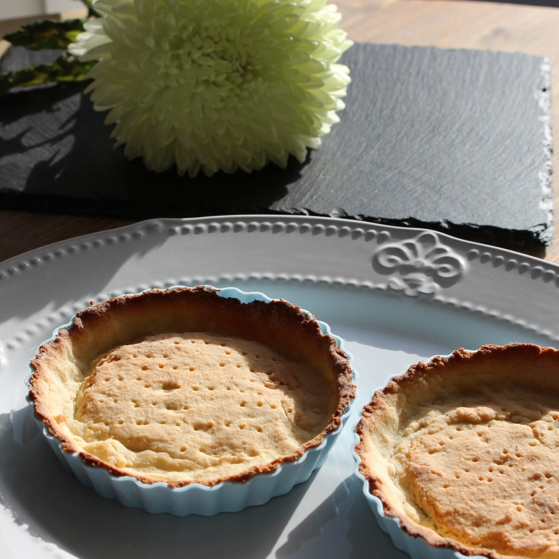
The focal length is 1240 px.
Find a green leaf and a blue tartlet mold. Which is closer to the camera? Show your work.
Green leaf: pixel (33, 75), depth ~ 62.8 cm
Blue tartlet mold: pixel (198, 491), depth ~ 41.3 cm
Comparison: 41.3 < 62.8
Closer: blue tartlet mold
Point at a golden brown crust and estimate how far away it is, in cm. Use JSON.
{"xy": [193, 318], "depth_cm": 48.4}
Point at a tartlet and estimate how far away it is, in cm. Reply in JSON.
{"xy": [192, 394], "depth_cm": 45.0}
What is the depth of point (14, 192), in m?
0.564
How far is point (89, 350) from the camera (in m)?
0.470
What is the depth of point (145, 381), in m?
0.456
